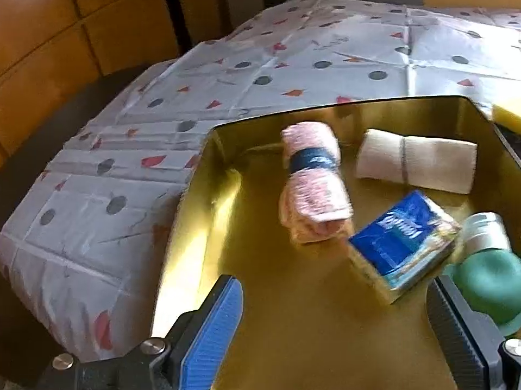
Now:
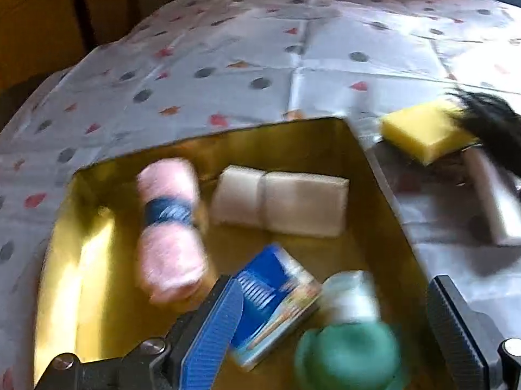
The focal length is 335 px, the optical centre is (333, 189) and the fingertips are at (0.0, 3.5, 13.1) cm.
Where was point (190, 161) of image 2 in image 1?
[329, 126]
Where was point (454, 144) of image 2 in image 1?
out of view
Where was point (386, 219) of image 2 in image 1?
[511, 177]
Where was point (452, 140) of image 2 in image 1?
out of view
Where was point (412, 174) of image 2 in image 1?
out of view
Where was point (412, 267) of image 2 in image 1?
out of view
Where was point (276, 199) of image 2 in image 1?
[416, 157]
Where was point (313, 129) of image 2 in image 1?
[440, 104]
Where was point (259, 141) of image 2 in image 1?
[391, 115]
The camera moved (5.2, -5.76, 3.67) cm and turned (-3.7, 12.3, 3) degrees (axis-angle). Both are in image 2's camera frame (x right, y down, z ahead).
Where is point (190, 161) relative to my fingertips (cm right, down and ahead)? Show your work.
Same point in image 1: (329, 126)
Lens distortion: too large to triangulate
Depth: about 29.1 cm
Right of the camera: about -13.3 cm
Down from the camera: about -2.6 cm
From the fingertips = (right, down, depth) - fingertips = (-13.3, -2.6, 29.1) - (0.0, 3.5, 13.1) = (-13.3, -6.1, 16.0) cm
Is that point where the fingertips would close? no
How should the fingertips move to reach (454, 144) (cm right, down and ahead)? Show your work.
Same point in image 1: out of view, so can't triangulate
Depth: about 30.7 cm
Right of the camera: about 11.7 cm
Down from the camera: about -4.4 cm
From the fingertips = (right, down, depth) - fingertips = (11.7, -4.4, 30.7) - (0.0, 3.5, 13.1) = (11.7, -7.9, 17.6) cm
Is that point where the fingertips would close? no
